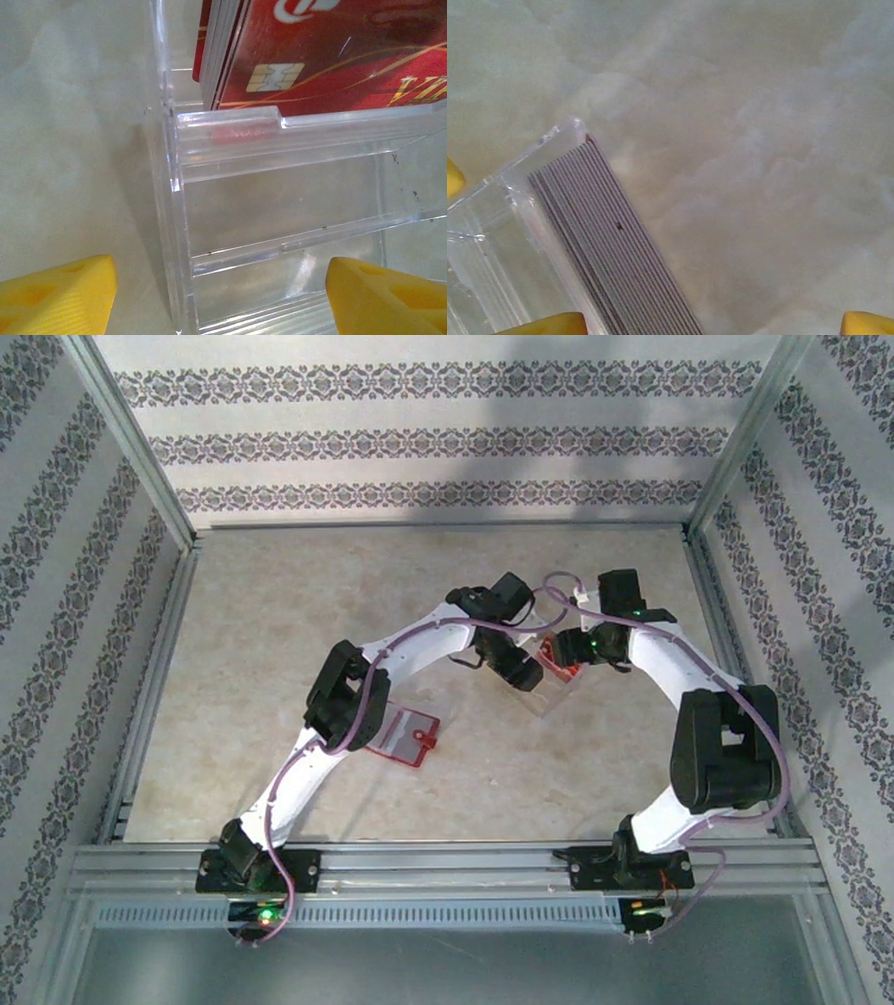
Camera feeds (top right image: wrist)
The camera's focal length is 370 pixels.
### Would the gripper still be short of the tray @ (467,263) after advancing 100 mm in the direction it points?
no

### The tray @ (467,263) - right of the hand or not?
no

